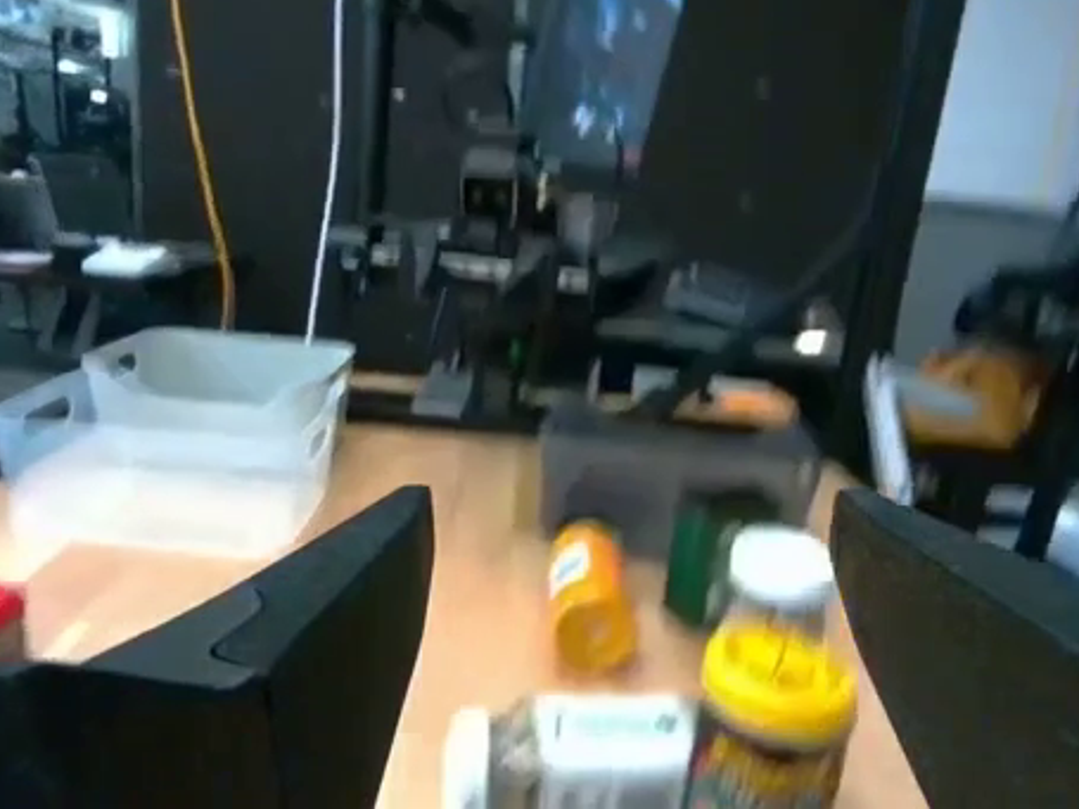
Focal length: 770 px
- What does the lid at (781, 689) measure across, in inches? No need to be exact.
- 2 inches
